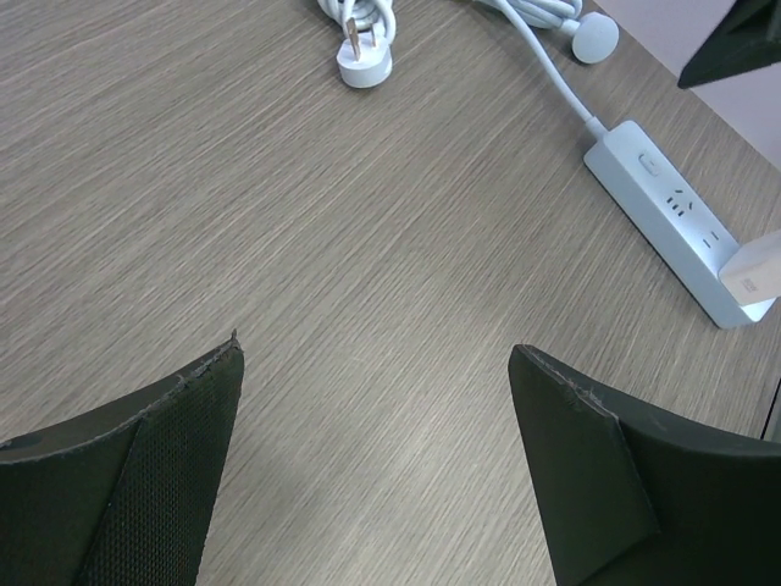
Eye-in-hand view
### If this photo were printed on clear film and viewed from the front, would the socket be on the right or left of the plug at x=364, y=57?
right

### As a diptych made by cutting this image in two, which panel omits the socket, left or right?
left

